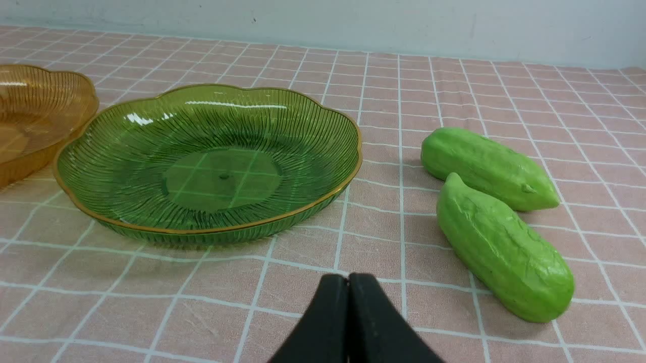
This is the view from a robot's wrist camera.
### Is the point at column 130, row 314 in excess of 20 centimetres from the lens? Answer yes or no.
yes

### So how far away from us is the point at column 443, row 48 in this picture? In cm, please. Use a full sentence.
The point at column 443, row 48 has a depth from the camera of 72 centimetres.

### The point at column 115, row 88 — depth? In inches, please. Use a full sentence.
Seen from the camera, the point at column 115, row 88 lies at a depth of 23 inches.

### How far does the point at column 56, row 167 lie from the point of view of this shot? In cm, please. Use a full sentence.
Relative to the camera, the point at column 56, row 167 sits at a depth of 35 centimetres.

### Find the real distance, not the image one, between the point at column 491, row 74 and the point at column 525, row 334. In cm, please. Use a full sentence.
The distance from the point at column 491, row 74 to the point at column 525, row 334 is 47 centimetres.

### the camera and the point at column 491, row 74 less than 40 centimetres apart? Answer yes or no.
no

